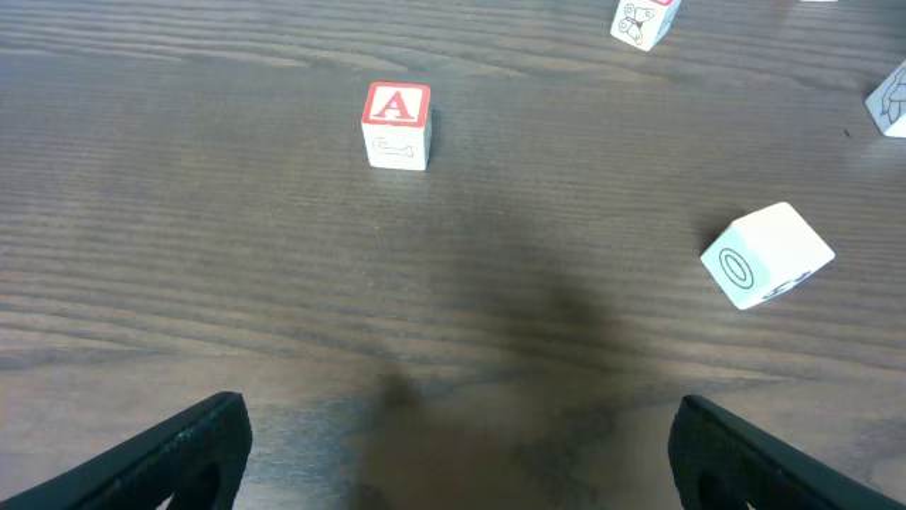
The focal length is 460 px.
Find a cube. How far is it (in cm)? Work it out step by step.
Position in the image: (643, 20)
Edge pixels: (612, 25), (668, 25)
Size in the image = 668 − 612 = 56 px
Real size ≈ 3.4 cm
Depth = focal length × real size ÷ size in the image = 460 × 3.4 ÷ 56 = 27.9 cm
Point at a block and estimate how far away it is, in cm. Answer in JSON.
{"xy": [769, 252], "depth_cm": 18.2}
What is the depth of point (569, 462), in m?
0.170
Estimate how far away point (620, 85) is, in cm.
27.6
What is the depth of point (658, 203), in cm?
23.2
